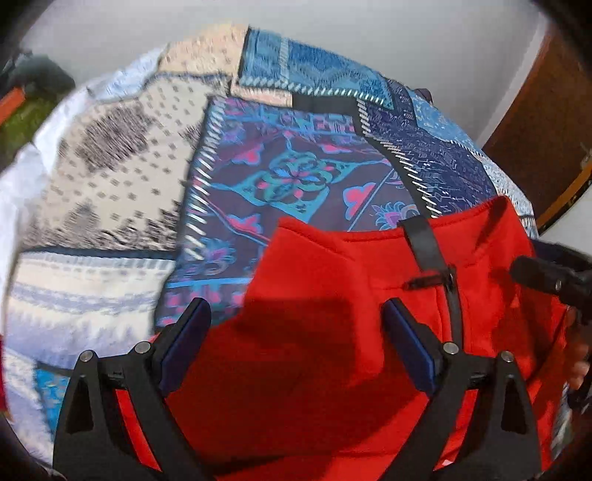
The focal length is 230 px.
1. Is the patchwork bedspread at pixel (289, 173) in front of pixel (285, 322), as seen from the camera?
no
2. Is the black zip strip less than 30 centimeters away from where the picture was taken?
yes
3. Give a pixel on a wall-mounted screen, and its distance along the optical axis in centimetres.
I don't see a wall-mounted screen.
4. Give a pixel on the red garment, and its distance along the optical axis in centimetres.
(333, 333), 10.4 centimeters
